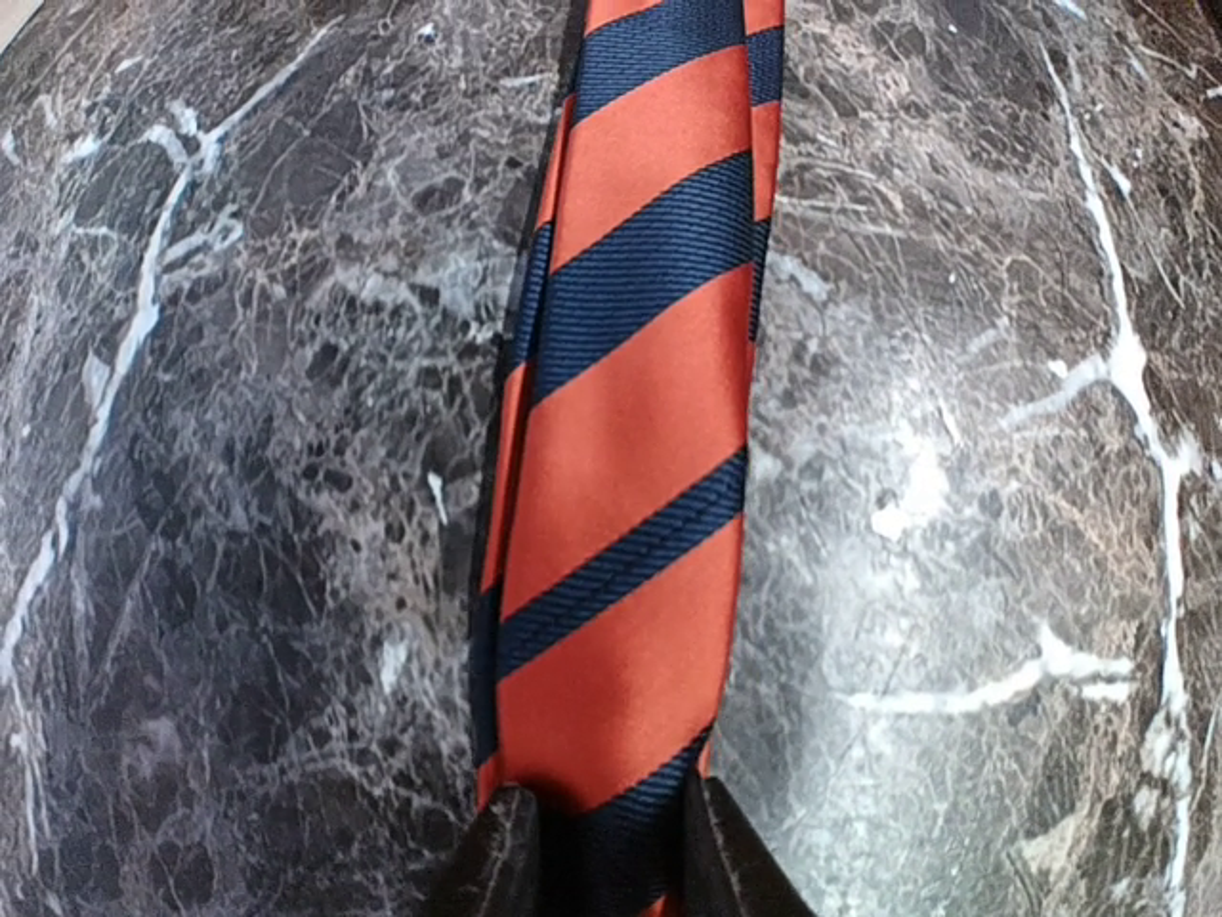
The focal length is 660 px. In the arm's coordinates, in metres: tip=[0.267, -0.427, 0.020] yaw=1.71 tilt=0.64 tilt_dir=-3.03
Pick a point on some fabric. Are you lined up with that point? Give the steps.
Fabric: pixel (604, 616)
Where the gripper would land if it went straight down: (610, 808)
Gap right in the image ≈ -0.001 m
Gap up in the image ≈ 0.031 m
Image right, in the arm's axes = (cos(yaw), sin(yaw)) = (cos(1.71), sin(1.71)) = (-0.139, 0.990)
Image up, in the arm's axes = (-sin(yaw), cos(yaw)) = (-0.990, -0.139)
Move = gap right × image right + gap up × image up = -0.001 × (-0.139, 0.990) + 0.031 × (-0.990, -0.139) = (-0.031, -0.005) m
New position = tip + move = (0.267, -0.427) + (-0.031, -0.005) = (0.236, -0.432) m
Distance to move = √((-0.031)² + (-0.005)²) = 0.031 m
Lined up (within 0.02 m)? 0.031 ≥ 0.02, so no
